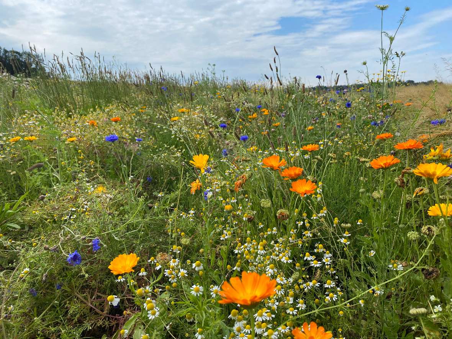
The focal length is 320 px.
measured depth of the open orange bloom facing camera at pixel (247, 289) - 0.33 m.
